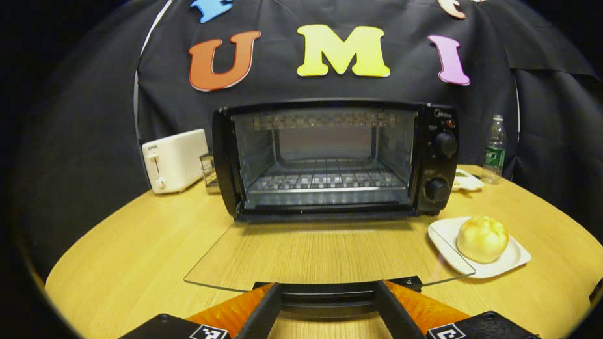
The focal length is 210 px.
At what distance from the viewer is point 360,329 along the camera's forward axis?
113 mm

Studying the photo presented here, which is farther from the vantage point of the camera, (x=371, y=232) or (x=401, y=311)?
(x=371, y=232)

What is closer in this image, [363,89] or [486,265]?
[486,265]

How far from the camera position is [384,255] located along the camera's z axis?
204 mm

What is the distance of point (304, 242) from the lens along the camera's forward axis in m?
0.25

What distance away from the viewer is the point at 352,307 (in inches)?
4.57

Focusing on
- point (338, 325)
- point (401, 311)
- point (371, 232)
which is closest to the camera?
point (401, 311)

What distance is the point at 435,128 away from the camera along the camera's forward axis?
0.723ft

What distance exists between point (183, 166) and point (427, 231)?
539 mm

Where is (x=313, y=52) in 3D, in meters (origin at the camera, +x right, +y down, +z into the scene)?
(0.025, -0.470, 0.622)

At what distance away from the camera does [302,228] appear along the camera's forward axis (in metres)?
0.28

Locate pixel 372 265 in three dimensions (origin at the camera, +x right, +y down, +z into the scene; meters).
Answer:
(0.075, 0.117, 0.191)

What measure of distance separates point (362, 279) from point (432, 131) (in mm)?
217

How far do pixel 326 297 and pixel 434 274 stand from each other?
0.13 m

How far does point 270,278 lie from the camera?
7.41 inches

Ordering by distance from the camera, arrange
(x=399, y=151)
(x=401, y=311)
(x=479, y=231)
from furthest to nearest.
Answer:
(x=399, y=151) > (x=479, y=231) > (x=401, y=311)

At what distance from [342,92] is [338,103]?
47.7 cm

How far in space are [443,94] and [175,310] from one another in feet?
3.12

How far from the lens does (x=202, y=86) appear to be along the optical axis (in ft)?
2.18

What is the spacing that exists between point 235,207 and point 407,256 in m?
0.24

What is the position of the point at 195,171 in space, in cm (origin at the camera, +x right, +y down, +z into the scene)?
(-29.5, -0.3, 52.5)

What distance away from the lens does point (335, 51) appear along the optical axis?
61.6 centimetres

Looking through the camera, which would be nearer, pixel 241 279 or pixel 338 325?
pixel 338 325
